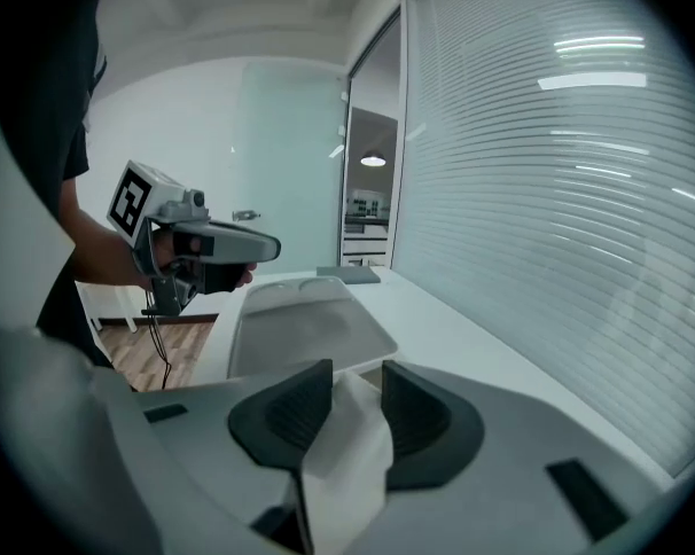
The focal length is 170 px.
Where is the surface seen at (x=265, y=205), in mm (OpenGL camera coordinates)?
(-644, 559, -1237)

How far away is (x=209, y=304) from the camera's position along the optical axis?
1322 mm

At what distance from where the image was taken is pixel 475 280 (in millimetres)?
385

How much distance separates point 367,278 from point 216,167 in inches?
55.79

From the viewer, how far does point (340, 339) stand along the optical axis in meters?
0.223

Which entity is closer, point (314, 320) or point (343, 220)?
point (314, 320)

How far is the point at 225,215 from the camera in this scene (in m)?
1.163

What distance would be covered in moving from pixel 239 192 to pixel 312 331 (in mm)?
1400

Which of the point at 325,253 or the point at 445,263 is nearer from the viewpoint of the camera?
the point at 445,263

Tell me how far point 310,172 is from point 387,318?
4.345 ft

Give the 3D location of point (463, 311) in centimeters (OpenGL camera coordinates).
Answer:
(32.7, -9.6, -42.5)

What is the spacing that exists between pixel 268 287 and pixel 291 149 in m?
1.314

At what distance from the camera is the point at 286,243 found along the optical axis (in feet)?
4.570

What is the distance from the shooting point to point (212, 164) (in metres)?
0.993

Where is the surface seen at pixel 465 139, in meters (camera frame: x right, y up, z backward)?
(0.312, 0.374, -0.333)

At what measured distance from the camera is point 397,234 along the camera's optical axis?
702 millimetres

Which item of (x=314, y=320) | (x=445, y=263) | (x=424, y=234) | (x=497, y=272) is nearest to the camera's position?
(x=314, y=320)

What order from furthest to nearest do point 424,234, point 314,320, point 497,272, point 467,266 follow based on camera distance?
1. point 424,234
2. point 467,266
3. point 497,272
4. point 314,320

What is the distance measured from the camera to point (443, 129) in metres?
0.388

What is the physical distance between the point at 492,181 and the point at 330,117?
1433mm

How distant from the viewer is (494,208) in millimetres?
308

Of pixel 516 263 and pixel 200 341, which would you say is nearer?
pixel 516 263

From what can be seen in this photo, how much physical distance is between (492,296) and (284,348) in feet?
1.478
